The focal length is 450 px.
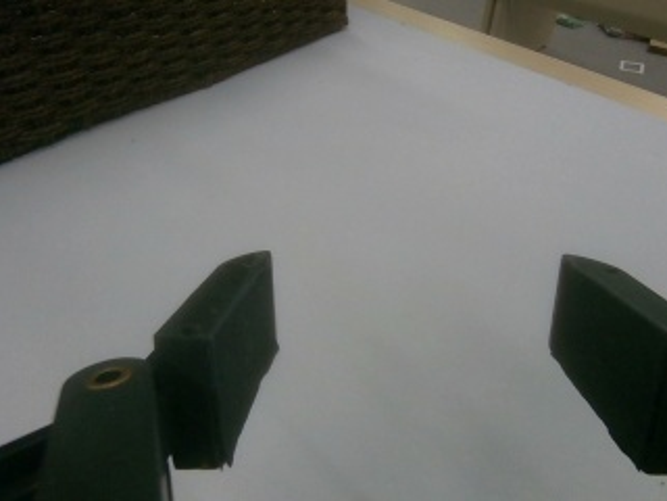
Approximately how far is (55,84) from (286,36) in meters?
0.205

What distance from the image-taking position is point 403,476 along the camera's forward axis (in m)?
0.176

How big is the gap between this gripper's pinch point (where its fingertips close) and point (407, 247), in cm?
15.4

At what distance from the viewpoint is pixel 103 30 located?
327 mm

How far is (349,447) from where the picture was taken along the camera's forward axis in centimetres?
18.6

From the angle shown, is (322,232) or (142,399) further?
(322,232)

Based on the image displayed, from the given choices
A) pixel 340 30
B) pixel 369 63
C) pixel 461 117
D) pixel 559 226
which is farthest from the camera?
pixel 340 30

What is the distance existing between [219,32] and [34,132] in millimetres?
161

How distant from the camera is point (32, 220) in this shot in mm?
286

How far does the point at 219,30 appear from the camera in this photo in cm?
38.6

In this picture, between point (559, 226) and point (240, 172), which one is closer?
point (559, 226)

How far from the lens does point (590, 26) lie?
2.291m

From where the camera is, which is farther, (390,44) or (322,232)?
(390,44)

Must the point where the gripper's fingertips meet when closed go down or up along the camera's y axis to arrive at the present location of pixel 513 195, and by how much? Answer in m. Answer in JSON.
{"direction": "up", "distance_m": 0.043}

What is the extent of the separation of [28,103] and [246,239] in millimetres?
183

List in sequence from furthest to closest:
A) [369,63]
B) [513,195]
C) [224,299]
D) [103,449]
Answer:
[369,63] > [513,195] > [224,299] > [103,449]

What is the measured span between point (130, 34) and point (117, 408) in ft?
1.145

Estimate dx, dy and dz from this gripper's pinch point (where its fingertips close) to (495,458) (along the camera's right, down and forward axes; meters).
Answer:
(0.048, 0.078, 0.068)

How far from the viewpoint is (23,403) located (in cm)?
20.4

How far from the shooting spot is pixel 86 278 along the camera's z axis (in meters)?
0.253

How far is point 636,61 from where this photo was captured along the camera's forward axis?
2.004 meters

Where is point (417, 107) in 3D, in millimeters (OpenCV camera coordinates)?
(71, -120, 375)

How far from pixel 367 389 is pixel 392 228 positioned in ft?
0.347

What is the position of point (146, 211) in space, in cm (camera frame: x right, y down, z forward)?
(-11.4, -2.4, 28.9)

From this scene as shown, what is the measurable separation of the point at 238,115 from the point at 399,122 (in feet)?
0.417

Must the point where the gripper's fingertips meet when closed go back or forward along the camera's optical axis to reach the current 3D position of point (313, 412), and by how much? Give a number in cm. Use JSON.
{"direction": "forward", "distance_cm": 8.5}

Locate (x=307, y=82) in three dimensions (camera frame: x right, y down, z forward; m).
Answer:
(-0.022, -0.149, 0.404)
